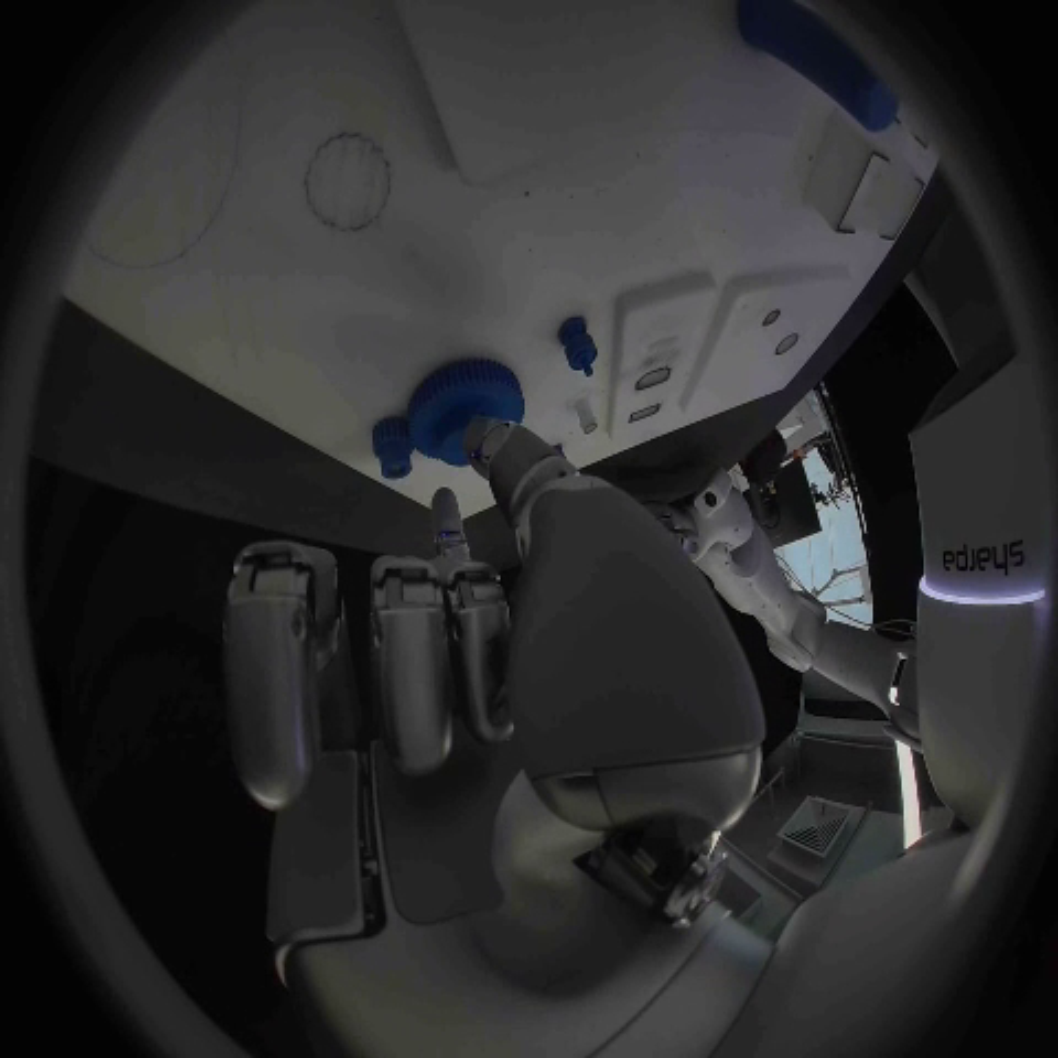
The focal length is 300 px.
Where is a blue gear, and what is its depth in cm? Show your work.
Pixel: (441, 408)
Edges: (415, 446), (510, 370)
Span in pixels = √((510 − 415)² + (446 − 370)²) = 122 px
Real span ≈ 5.4 cm
Depth = focal length × real span / span in pixels = 300 × 5.4 / 122 = 13.3 cm
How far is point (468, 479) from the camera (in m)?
0.230
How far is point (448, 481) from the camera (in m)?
0.222
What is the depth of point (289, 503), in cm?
16.7
